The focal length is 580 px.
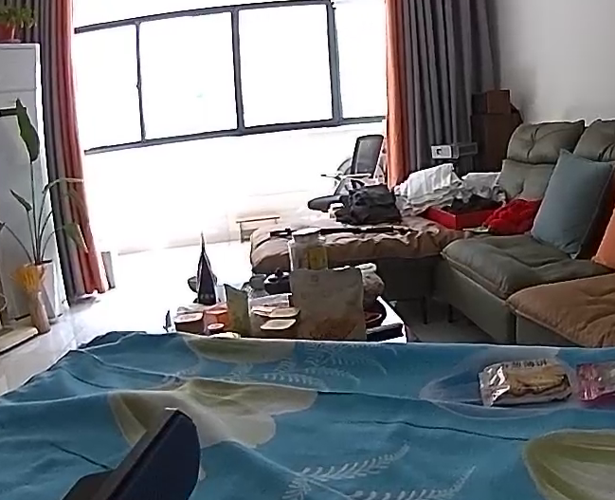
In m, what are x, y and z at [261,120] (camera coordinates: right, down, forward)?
(-0.432, -1.127, 5.066)

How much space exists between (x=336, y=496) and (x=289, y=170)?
493.3 centimetres

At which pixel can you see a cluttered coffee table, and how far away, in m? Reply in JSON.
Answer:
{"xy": [296, 312], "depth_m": 1.244}

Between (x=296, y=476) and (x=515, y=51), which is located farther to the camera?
(x=515, y=51)

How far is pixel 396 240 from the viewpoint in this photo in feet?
8.228

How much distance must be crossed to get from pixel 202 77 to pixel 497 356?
488.2 cm

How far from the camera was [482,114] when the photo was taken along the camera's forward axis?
359.8cm

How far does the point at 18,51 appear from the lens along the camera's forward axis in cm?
324.6

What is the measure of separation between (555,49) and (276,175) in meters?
2.801

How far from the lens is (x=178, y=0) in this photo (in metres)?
4.576

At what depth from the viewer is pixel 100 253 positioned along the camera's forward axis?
3.934 meters

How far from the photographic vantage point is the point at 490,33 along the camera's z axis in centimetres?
376.8

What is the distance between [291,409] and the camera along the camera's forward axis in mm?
410

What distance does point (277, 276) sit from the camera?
1.832 m

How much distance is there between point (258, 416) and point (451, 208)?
8.706ft

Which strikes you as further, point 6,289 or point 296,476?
point 6,289

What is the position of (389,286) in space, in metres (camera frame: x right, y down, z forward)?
(0.366, 0.161, 2.573)

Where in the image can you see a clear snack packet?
(525,383)

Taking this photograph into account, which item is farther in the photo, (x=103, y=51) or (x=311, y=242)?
(x=103, y=51)
